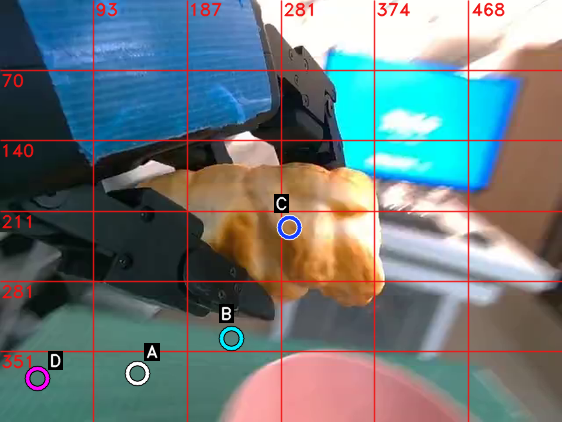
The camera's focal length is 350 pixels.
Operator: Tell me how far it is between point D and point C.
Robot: 13.4 in
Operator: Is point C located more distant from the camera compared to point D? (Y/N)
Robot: N
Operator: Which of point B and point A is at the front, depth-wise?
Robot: point A
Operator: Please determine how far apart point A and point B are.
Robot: 5.0 in
